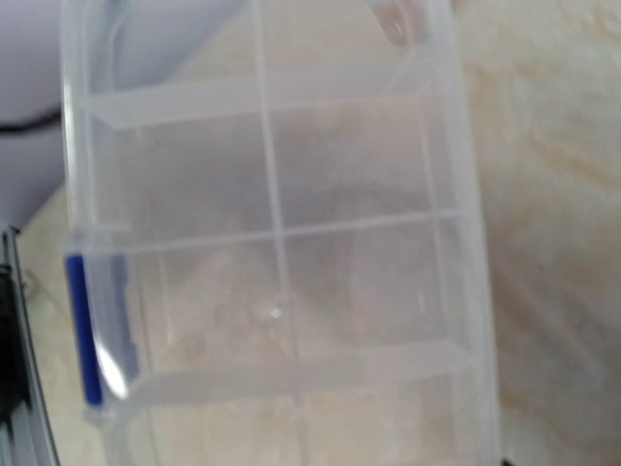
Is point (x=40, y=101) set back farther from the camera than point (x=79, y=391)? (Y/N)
Y.
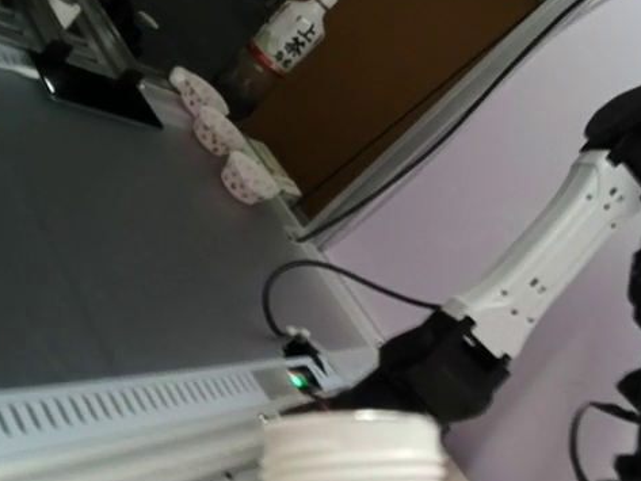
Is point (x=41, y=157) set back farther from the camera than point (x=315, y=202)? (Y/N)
N.
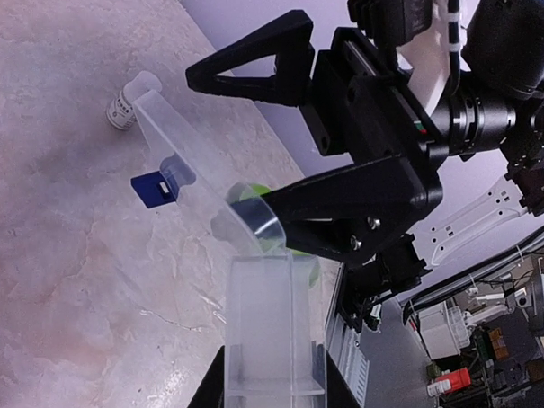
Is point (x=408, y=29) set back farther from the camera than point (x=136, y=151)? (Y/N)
N.
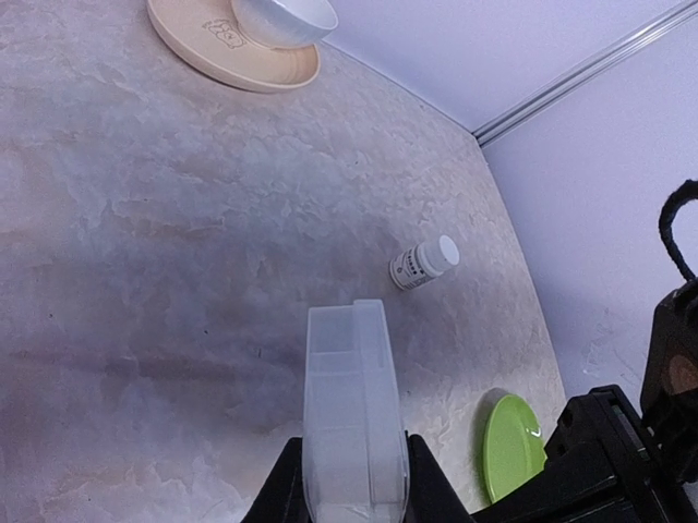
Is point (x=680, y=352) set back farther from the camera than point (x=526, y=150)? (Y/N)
N.
